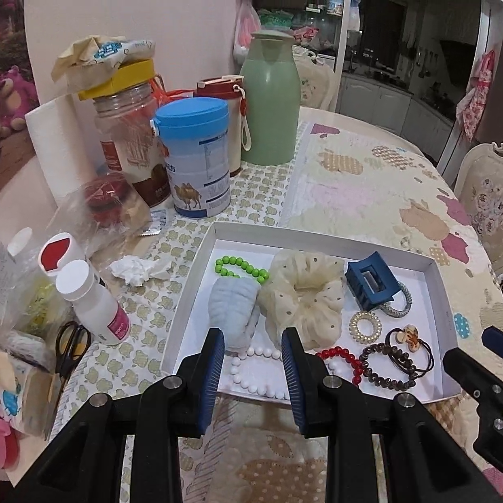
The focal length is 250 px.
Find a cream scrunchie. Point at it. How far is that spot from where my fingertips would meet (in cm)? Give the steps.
Where the fingertips would meet: pixel (253, 336), depth ≈ 13.1 cm
Cream scrunchie: pixel (301, 294), depth ≈ 27.7 cm
Ahead = object depth − fingertip depth = 27.7 − 13.1 = 14.6 cm
Right of the fingertips ≈ 5.5 cm
Down from the fingertips ≈ -0.8 cm
Total distance = √(ahead² + right² + down²) = √(14.6² + 5.5² + (-0.8)²) = 15.6 cm
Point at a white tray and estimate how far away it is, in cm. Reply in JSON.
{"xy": [254, 243], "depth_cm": 34.5}
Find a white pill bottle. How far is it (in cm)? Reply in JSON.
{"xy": [97, 309], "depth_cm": 20.7}
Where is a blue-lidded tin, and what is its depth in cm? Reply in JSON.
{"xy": [191, 128], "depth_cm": 26.2}
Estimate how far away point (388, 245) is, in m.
0.358
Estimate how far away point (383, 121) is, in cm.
247.0
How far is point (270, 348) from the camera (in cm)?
25.7
